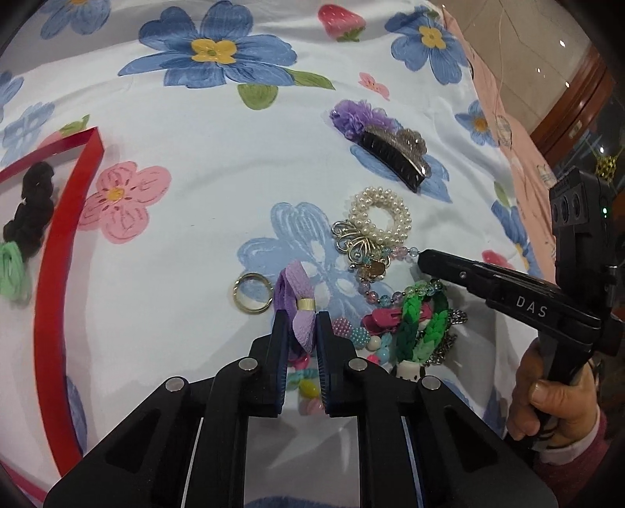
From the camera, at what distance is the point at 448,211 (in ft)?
0.793

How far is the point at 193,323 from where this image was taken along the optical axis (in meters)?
0.119

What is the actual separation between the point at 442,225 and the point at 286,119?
0.661 feet

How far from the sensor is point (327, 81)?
314 mm

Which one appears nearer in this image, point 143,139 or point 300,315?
point 300,315

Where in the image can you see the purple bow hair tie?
(299,297)

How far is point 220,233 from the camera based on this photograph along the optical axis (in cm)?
14.9

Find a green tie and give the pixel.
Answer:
(12, 270)

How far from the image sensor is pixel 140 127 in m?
0.167

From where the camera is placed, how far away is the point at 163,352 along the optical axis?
0.106 meters

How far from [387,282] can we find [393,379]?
4.10 inches

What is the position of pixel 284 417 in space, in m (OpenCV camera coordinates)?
(-0.009, 0.084, 0.106)

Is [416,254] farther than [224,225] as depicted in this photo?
Yes

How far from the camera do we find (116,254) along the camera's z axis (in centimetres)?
12.1

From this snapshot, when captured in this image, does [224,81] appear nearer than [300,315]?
No

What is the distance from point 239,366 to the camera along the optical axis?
0.078 m

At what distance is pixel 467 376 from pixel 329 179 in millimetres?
200

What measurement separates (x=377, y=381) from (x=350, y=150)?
226mm

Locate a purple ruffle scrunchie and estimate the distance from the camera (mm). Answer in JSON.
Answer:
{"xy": [354, 117], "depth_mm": 245}

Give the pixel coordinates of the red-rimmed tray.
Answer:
(51, 274)

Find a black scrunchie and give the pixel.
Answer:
(33, 211)

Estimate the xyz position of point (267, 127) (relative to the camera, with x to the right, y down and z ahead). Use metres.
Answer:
(-0.033, -0.128, 0.212)
